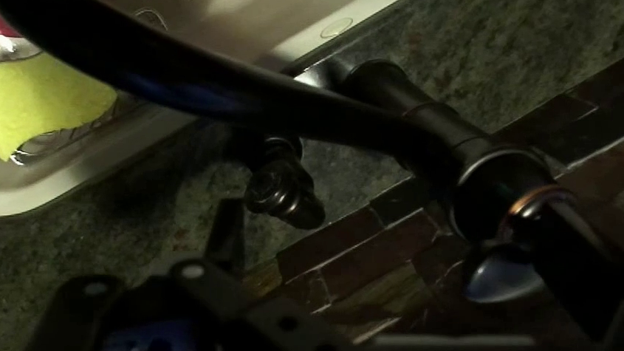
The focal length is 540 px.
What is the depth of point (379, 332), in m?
0.366
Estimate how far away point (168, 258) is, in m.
0.480
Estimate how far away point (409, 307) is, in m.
0.370
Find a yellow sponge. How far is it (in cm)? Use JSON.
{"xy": [21, 98], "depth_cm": 45.4}
